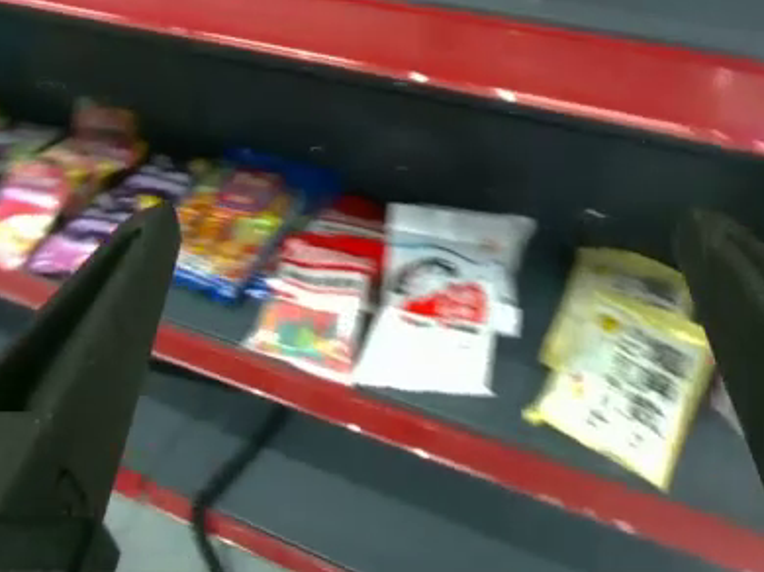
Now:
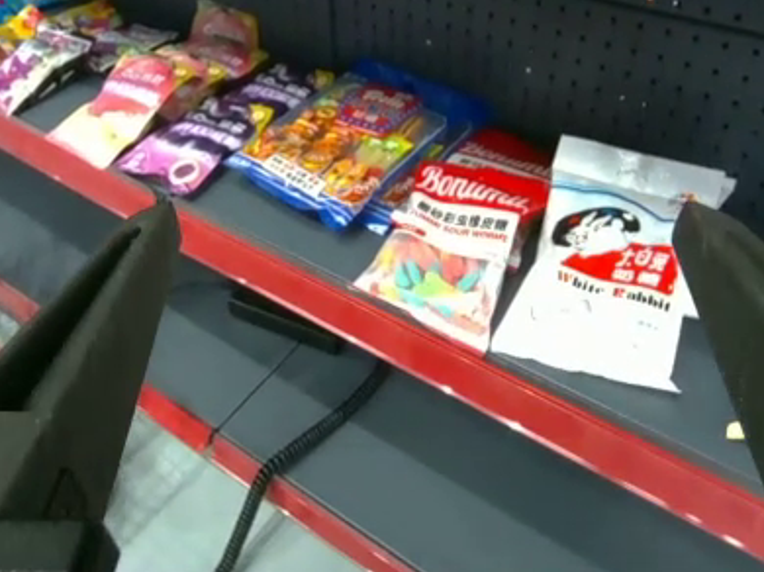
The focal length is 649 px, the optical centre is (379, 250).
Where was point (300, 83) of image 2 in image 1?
[179, 169]
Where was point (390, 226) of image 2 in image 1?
[267, 293]
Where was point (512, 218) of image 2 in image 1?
[361, 276]
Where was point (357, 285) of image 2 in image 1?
[245, 345]
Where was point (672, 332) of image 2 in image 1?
[483, 350]
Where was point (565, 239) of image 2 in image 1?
[400, 288]
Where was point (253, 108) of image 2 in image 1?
[141, 198]
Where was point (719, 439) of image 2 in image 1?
[530, 428]
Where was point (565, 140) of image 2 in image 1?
[397, 207]
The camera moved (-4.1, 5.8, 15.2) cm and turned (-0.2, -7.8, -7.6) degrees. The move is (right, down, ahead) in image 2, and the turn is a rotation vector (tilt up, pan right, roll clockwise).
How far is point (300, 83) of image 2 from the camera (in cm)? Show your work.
In image 1: (179, 169)
Lens distortion: small
Corrected for the turn = (179, 169) rotated by (0.2, 7.8, 7.6) degrees = (284, 150)
Disparity in y = 150 - 83 = 67 px
Pixels from centre = 150 - 250 = -100 px
Depth = (focal length * move down - pixels from centre * move ahead) / disparity = (649 * 5.8 - (-100) * 15.2) / 67 = (3764.2 - (-1520)) / 67 = 5284.2 / 67 = 78.9 cm
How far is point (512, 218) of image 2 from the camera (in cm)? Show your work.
In image 1: (361, 276)
Lens distortion: small
Corrected for the turn = (361, 276) rotated by (0.2, 7.8, 7.6) degrees = (446, 277)
Disparity in x = 446 - 512 = -66 px
Pixels from centre = 446 - 379 = 67 px
Depth = (focal length * move right - pixels from centre * move ahead) / disparity = (649 * (-4.1) - 67 * 15.2) / (-66) = (-2660.9 - 1018.4) / (-66) = -3679.3 / (-66) = 55.7 cm
